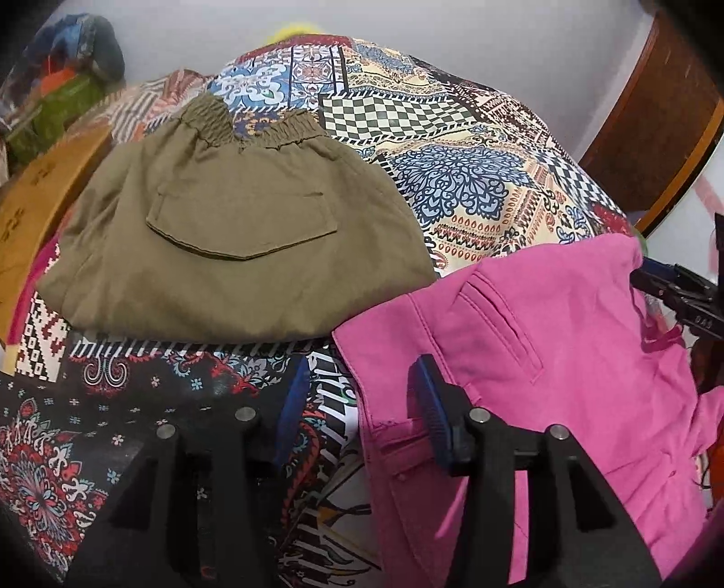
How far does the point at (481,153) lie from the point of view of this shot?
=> 216 mm
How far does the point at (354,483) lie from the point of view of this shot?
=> 107 mm
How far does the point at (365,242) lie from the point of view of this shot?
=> 158 mm
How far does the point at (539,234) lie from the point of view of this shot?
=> 159 mm
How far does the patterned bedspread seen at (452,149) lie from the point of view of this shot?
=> 232 mm
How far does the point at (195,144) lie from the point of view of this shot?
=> 157 mm
